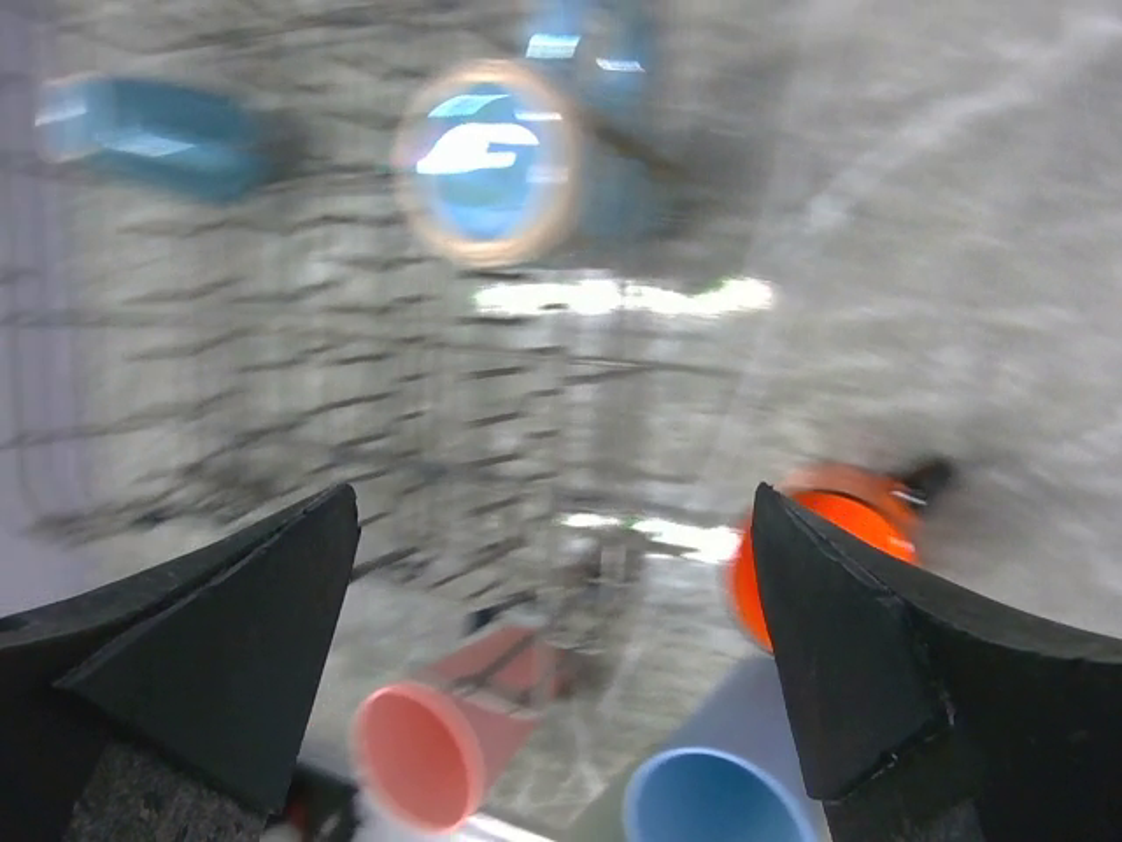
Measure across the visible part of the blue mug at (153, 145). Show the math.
Actual size ≈ 7.0 cm
Endpoints: (144, 184), (169, 82)
Size in pixels = √((169 - 144)² + (184 - 82)²) = 105 px
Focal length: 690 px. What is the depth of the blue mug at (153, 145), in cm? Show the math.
Depth = focal length × actual size / size in pixels = 690 × 7.0 / 105 = 46.0 cm
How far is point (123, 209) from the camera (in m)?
0.65
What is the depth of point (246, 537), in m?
0.11
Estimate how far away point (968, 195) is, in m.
0.35
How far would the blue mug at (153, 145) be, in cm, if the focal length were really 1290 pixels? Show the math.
Depth = focal length × actual size / size in pixels = 1290 × 7.0 / 105 = 86.0 cm
